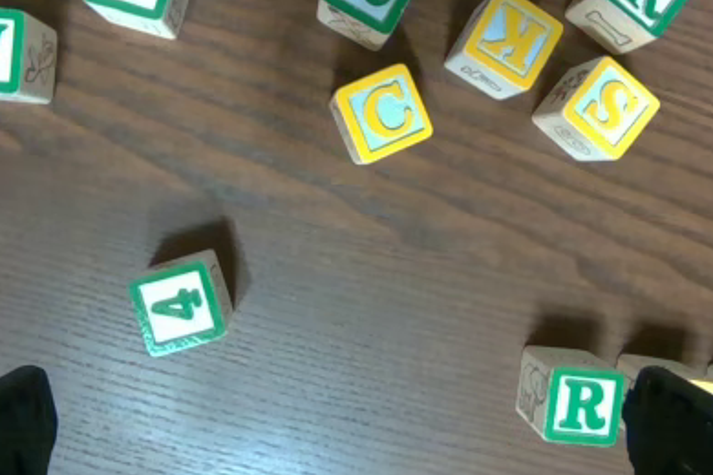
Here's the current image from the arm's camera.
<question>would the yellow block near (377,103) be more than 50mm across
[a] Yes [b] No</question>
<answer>b</answer>
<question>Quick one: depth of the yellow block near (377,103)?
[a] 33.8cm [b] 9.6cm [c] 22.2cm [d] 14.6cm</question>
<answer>c</answer>
